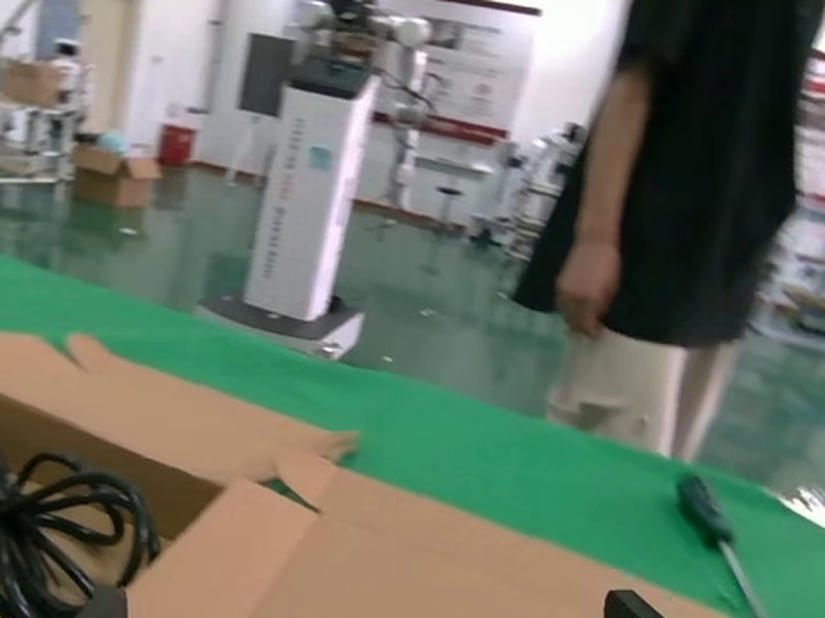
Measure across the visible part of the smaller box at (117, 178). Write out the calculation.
Real size ≈ 58.9 cm
Edges: (77, 170), (151, 186)
Size in the image = √((151 − 77)² + (186 − 170)²) = 76 px
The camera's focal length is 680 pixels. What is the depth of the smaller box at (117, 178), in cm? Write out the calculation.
Distance = focal length × real size / size in the image = 680 × 58.9 / 76 = 527.0 cm
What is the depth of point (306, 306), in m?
2.600
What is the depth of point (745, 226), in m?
0.957
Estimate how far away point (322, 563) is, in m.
0.349
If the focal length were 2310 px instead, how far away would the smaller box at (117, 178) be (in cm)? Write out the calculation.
Distance = focal length × real size / size in the image = 2310 × 58.9 / 76 = 1790.2 cm
